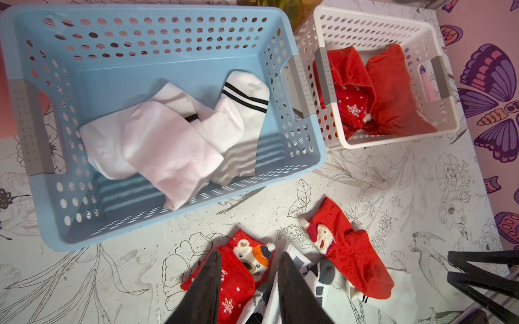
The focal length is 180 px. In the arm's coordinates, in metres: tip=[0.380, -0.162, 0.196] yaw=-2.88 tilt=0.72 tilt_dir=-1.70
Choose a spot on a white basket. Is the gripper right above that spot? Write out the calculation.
White basket: pixel (338, 28)
Where the gripper would land: (211, 219)
Gap right in the image ~ 0.201 m
Gap up in the image ~ 0.302 m
Image right, in the arm's axes = (cos(yaw), sin(yaw)) = (cos(-2.88), sin(-2.88)) = (-0.966, -0.259)
Image up, in the arm's axes = (-sin(yaw), cos(yaw)) = (0.259, -0.966)
Move = gap right * image right + gap up * image up = 0.201 * (-0.966, -0.259) + 0.302 * (0.259, -0.966) = (-0.116, -0.344) m
New position = tip + move = (0.380, -0.162) + (-0.116, -0.344) = (0.264, -0.506) m
Distance to move = sqrt((-0.116)**2 + (-0.344)**2) = 0.363 m
Lined up (within 0.02 m)? 0.363 >= 0.02, so no
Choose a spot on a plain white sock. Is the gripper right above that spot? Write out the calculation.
Plain white sock: pixel (166, 150)
Where the gripper would land: (211, 219)
Gap right in the image ~ -0.060 m
Gap up in the image ~ 0.080 m
Image right, in the arm's axes = (cos(yaw), sin(yaw)) = (cos(-2.88), sin(-2.88)) = (-0.966, -0.259)
Image up, in the arm's axes = (-sin(yaw), cos(yaw)) = (0.259, -0.966)
Move = gap right * image right + gap up * image up = -0.060 * (-0.966, -0.259) + 0.080 * (0.259, -0.966) = (0.079, -0.062) m
New position = tip + move = (0.380, -0.162) + (0.079, -0.062) = (0.459, -0.224) m
Distance to move = sqrt(0.079**2 + (-0.062)**2) = 0.100 m
Lined up (within 0.02 m)? 0.100 >= 0.02, so no
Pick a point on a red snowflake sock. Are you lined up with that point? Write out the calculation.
Red snowflake sock: pixel (343, 244)
Where the gripper would land: (211, 219)
Gap right in the image ~ 0.230 m
Gap up in the image ~ -0.049 m
Image right, in the arm's axes = (cos(yaw), sin(yaw)) = (cos(-2.88), sin(-2.88)) = (-0.966, -0.259)
Image up, in the arm's axes = (-sin(yaw), cos(yaw)) = (0.259, -0.966)
Move = gap right * image right + gap up * image up = 0.230 * (-0.966, -0.259) + (-0.049) * (0.259, -0.966) = (-0.235, -0.012) m
New position = tip + move = (0.380, -0.162) + (-0.235, -0.012) = (0.145, -0.174) m
Distance to move = sqrt((-0.235)**2 + (-0.012)**2) = 0.235 m
Lined up (within 0.02 m)? 0.235 >= 0.02, so no
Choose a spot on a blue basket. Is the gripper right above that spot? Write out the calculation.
Blue basket: pixel (100, 56)
Where the gripper would land: (211, 219)
Gap right in the image ~ -0.149 m
Gap up in the image ~ 0.194 m
Image right, in the arm's axes = (cos(yaw), sin(yaw)) = (cos(-2.88), sin(-2.88)) = (-0.966, -0.259)
Image up, in the arm's axes = (-sin(yaw), cos(yaw)) = (0.259, -0.966)
Move = gap right * image right + gap up * image up = -0.149 * (-0.966, -0.259) + 0.194 * (0.259, -0.966) = (0.194, -0.149) m
New position = tip + move = (0.380, -0.162) + (0.194, -0.149) = (0.574, -0.311) m
Distance to move = sqrt(0.194**2 + (-0.149)**2) = 0.245 m
Lined up (within 0.02 m)? 0.245 >= 0.02, so no
